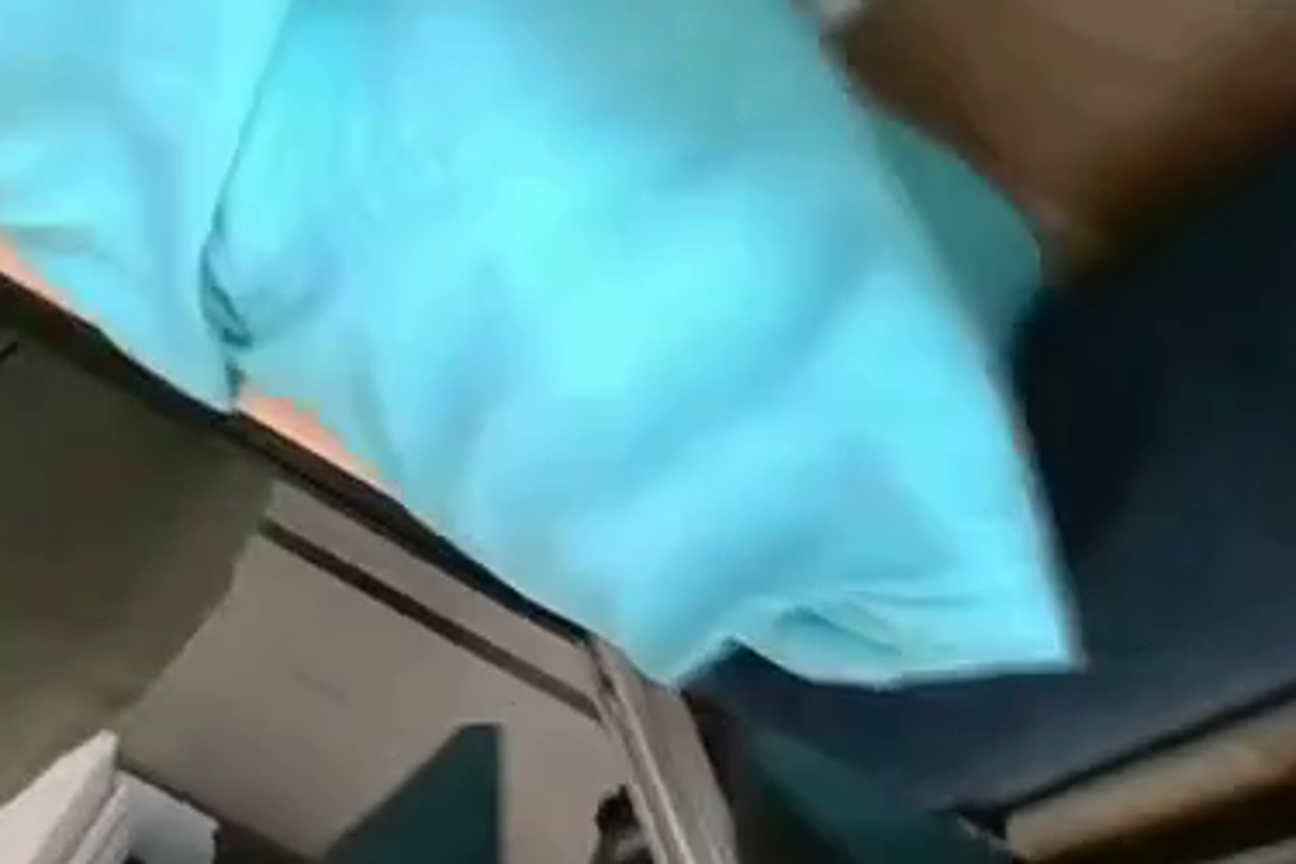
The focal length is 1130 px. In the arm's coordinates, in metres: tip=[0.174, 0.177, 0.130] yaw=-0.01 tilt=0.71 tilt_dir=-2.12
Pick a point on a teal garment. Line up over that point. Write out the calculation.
Teal garment: at (502, 195)
Where the gripper would land: (856, 267)
Offset right in the image ≈ -0.048 m
Offset up in the image ≈ 0.004 m
Image right, in the arm's axes = (cos(yaw), sin(yaw)) = (cos(-0.01), sin(-0.01)) = (1.000, -0.010)
Image up, in the arm's axes = (-sin(yaw), cos(yaw)) = (0.010, 1.000)
Move = offset right × image right + offset up × image up = -0.048 × (1.000, -0.010) + 0.004 × (0.010, 1.000) = (-0.048, 0.004) m
New position = tip + move = (0.174, 0.177) + (-0.048, 0.004) = (0.126, 0.181) m
Length of the move = √((-0.048)² + 0.004²) = 0.048 m
Lined up before moving (within 0.02 m)? 0.048 ≥ 0.02, so no
